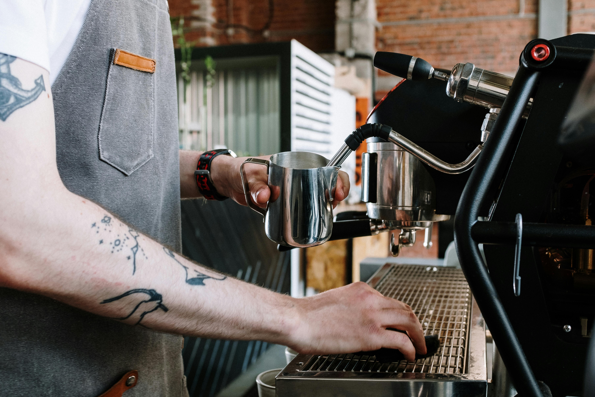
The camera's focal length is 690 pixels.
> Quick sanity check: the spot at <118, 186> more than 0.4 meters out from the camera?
yes
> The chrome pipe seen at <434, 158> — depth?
approximately 0.732 meters
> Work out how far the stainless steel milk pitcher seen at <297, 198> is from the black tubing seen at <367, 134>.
approximately 0.112 meters
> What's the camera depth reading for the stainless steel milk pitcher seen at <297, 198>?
approximately 0.697 meters
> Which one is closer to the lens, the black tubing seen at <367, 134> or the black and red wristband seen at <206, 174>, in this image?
the black tubing
